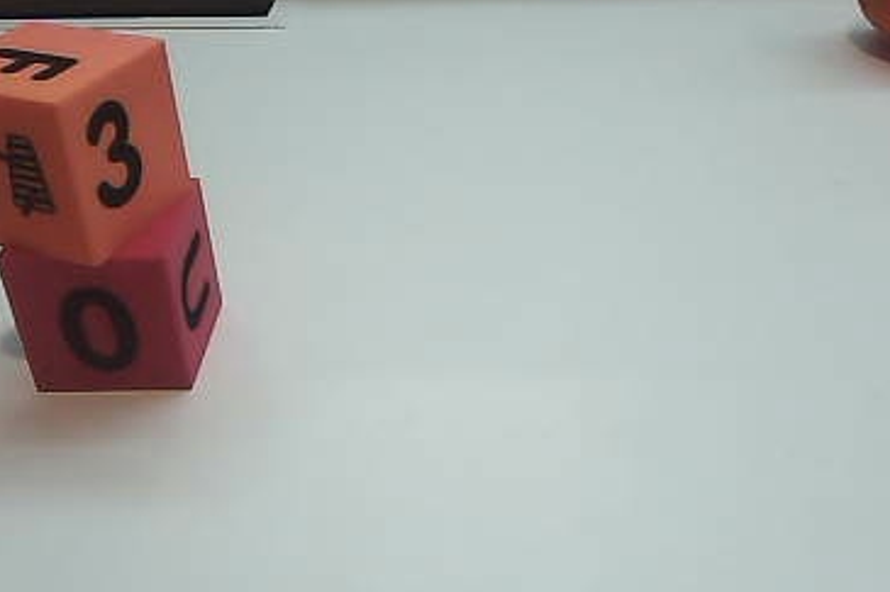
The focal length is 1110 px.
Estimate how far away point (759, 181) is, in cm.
45.5
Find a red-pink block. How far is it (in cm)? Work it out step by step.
Position in the image: (123, 322)
Edge pixels: (20, 337), (216, 277)
Span in pixels = √((216 - 20)² + (337 - 277)²) = 205 px
Physical span ≈ 6.4 cm
Distance = focal length · physical span / span in pixels = 1110 · 6.4 / 205 = 34.7 cm
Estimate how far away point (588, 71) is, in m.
0.557
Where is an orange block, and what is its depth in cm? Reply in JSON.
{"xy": [52, 125], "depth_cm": 29.8}
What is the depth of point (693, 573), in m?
0.283
